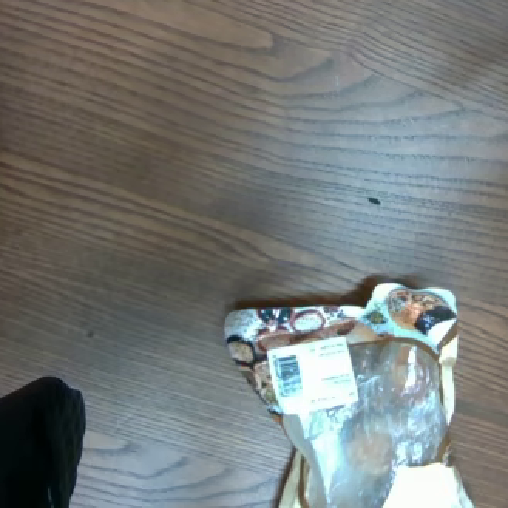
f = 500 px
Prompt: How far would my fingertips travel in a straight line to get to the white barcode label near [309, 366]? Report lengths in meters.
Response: It's 0.217 m.

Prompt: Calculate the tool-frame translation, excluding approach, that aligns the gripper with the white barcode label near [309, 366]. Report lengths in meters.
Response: It's 0.005 m left and 0.137 m down.

